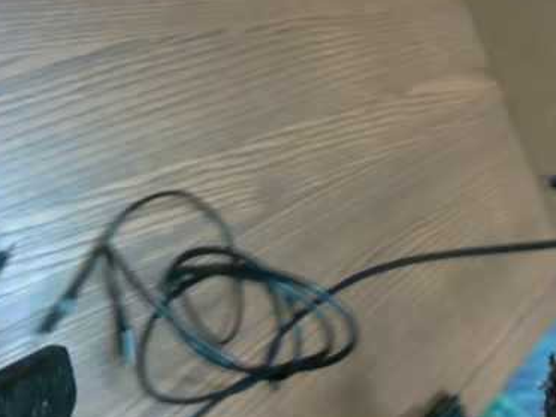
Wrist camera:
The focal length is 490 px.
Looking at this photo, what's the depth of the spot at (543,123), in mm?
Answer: 762 mm
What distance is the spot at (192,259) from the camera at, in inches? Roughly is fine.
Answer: 17 in
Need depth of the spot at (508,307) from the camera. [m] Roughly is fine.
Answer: 0.69 m
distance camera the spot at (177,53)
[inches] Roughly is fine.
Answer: 19 in
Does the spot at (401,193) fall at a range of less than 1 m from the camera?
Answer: Yes
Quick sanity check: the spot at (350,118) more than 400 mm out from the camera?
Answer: Yes
